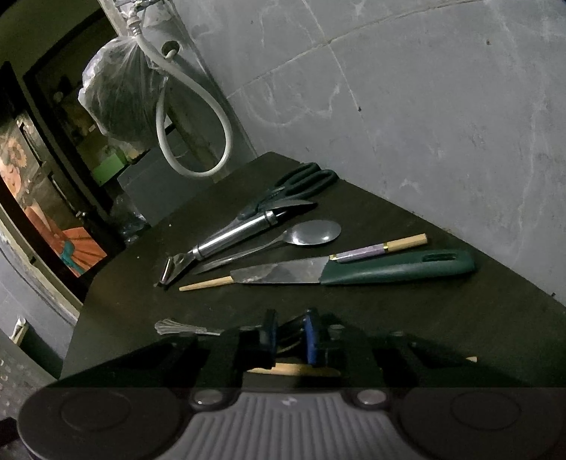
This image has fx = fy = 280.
**Question:** What is the depth value of the steel peeler at <227, 243>? No need to be exact.
**Answer:** Around 29 cm

**Question:** I'm wondering how far the plastic bag at <118, 101> is from pixel <395, 120>. No need to be exact.
**Answer:** Around 58 cm

**Question:** Report the depth value at the purple-banded chopstick at <376, 247>. No need to be exact.
**Answer:** Around 18 cm

